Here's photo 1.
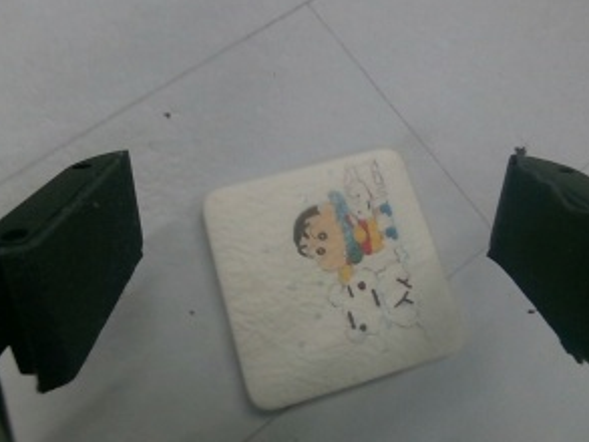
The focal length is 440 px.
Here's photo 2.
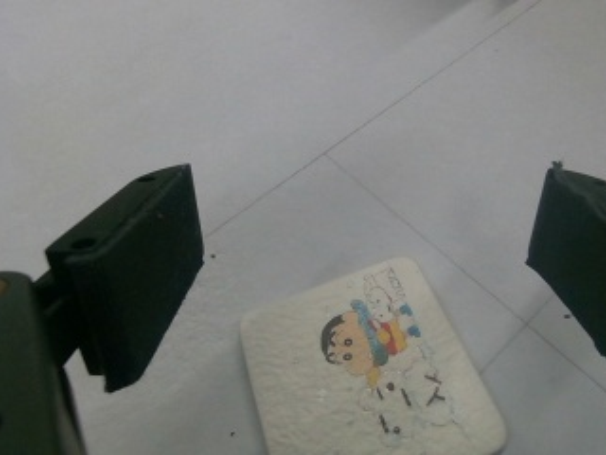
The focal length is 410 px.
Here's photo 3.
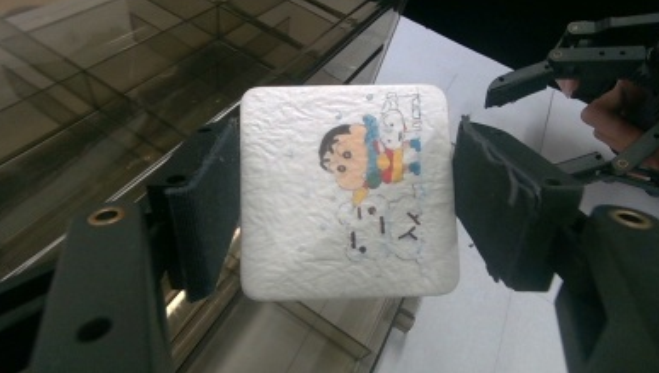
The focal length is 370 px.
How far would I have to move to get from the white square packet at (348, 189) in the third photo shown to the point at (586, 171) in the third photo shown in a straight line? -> Approximately 180 millimeters.
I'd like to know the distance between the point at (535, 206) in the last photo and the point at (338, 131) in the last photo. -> Approximately 47 millimeters.
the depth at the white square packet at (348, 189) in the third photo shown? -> Approximately 93 millimeters.
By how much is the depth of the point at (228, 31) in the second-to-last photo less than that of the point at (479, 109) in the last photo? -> 117 millimeters.
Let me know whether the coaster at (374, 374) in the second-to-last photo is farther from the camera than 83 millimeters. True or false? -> True.
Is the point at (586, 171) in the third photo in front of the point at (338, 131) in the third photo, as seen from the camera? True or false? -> False.
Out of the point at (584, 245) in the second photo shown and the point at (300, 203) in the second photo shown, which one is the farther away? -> The point at (300, 203) in the second photo shown.
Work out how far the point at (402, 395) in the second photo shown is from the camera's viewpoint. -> Approximately 107 millimeters.
